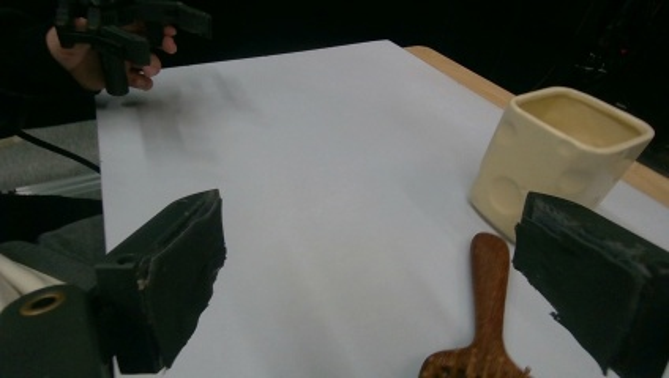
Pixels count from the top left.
Give me the range from the camera to the spot at (530, 355). Round it.
Answer: 23 cm
Give the depth of the spot at (606, 284) relative to the camera. Round it.
Answer: 6 cm
I want to know how far the spot at (229, 48) is from the spot at (239, 107). Round it.
Answer: 66 cm
Tell me the distance between the camera and the spot at (239, 107). Round it.
Answer: 44 cm
